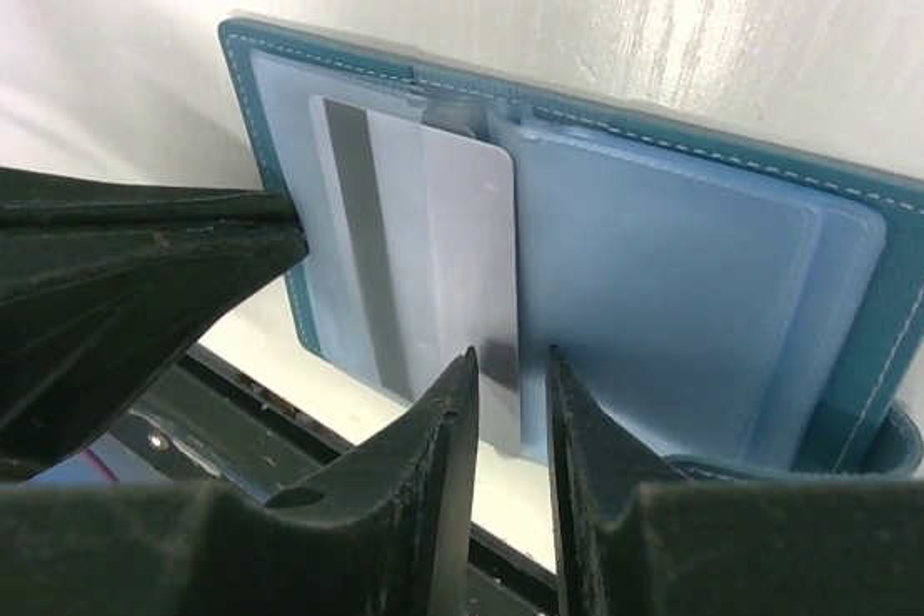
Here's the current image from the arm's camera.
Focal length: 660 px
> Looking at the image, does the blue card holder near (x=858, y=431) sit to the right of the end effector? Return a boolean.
true
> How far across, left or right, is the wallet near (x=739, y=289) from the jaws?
0.041 m right, approximately.
